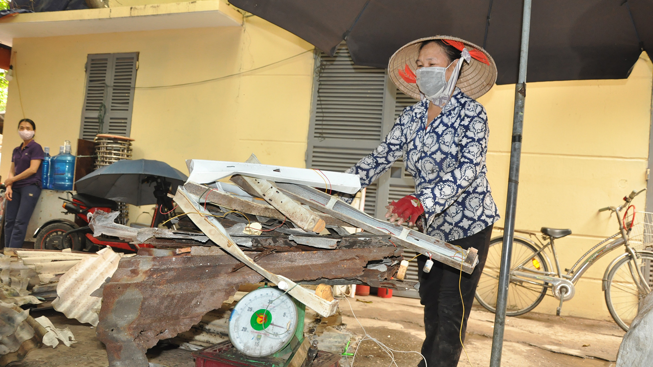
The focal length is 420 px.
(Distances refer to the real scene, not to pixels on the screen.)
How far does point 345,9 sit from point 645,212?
3.95 metres

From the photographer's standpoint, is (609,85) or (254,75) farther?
(254,75)

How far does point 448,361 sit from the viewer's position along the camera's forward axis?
208cm

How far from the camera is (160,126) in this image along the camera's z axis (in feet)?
20.5

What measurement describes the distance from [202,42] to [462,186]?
17.6 feet

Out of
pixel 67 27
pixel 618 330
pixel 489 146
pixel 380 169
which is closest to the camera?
pixel 380 169

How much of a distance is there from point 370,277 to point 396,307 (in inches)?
124

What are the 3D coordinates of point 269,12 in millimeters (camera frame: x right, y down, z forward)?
(-356, -1081, 2629)

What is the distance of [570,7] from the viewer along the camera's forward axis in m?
2.38

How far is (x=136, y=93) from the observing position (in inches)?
253

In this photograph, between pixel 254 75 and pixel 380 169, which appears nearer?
pixel 380 169

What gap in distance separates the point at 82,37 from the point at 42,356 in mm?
5994

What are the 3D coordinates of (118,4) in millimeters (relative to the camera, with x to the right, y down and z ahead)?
(-3522, -3038, 7070)

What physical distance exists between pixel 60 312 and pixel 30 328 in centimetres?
102

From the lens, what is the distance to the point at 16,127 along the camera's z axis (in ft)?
23.4

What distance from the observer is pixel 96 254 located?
402 cm

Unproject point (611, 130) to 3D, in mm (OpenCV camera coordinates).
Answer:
(3254, -607, 4758)

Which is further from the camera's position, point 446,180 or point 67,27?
point 67,27

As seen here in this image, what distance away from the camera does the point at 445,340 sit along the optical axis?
2.08m

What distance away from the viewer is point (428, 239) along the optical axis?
176 cm

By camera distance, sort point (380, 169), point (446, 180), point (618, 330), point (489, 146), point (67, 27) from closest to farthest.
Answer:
point (446, 180)
point (380, 169)
point (618, 330)
point (489, 146)
point (67, 27)

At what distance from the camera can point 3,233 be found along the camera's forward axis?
6262 millimetres

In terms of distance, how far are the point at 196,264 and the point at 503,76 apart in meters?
2.23
